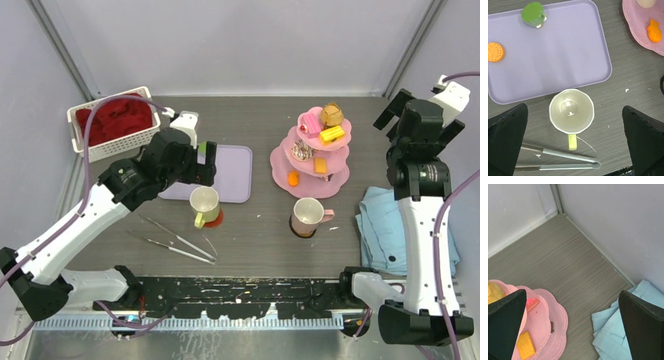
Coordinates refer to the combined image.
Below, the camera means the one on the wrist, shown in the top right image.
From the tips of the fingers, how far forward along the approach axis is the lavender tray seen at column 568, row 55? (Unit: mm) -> Close to 244 mm.
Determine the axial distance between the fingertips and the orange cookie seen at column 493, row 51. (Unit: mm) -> 227 mm.
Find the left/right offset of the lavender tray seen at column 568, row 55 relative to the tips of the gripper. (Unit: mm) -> Something like 19 mm left.
